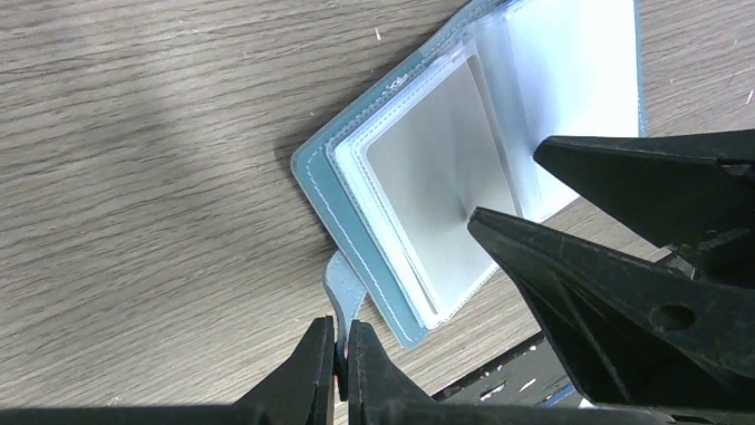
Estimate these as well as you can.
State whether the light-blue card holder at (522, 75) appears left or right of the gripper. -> right
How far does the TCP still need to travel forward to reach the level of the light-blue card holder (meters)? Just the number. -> 0.082
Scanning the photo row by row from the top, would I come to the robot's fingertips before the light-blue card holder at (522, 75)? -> no
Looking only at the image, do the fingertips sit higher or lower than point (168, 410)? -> higher
